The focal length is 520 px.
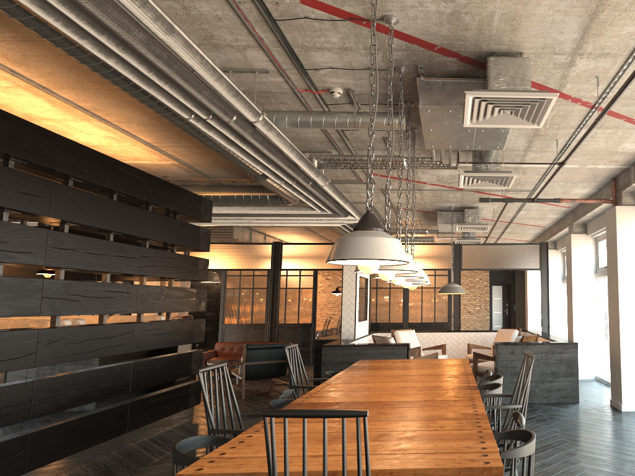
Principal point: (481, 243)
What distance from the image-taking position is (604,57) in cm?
364

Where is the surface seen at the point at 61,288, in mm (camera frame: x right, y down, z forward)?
(-3399, 368, 4182)

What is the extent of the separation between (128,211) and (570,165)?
4.83m

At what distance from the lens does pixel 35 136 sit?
3913 millimetres

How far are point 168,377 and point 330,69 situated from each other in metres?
4.17

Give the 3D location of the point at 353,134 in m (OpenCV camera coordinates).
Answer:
(-1.31, -1.11, 5.28)

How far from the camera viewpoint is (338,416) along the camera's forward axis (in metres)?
1.69

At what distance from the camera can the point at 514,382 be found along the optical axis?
7146 millimetres

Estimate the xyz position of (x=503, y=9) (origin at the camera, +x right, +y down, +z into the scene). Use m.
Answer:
(0.13, -1.38, 3.05)

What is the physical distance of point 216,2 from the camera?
2.96 metres

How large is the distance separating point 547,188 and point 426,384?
461 cm

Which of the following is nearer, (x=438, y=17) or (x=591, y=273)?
(x=438, y=17)

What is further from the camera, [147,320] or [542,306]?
[542,306]

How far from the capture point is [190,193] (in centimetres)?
623

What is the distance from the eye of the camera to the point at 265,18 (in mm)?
3131

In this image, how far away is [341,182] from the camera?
730 cm

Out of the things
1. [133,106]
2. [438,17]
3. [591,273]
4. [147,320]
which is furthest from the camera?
[591,273]

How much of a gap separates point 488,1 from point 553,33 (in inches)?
21.8

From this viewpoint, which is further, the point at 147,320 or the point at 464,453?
the point at 147,320

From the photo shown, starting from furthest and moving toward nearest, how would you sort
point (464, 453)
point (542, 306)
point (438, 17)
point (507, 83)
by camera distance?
point (542, 306)
point (507, 83)
point (438, 17)
point (464, 453)

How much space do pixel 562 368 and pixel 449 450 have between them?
17.7 ft

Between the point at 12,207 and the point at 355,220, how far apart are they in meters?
4.84

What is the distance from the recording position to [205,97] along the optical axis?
11.0 feet
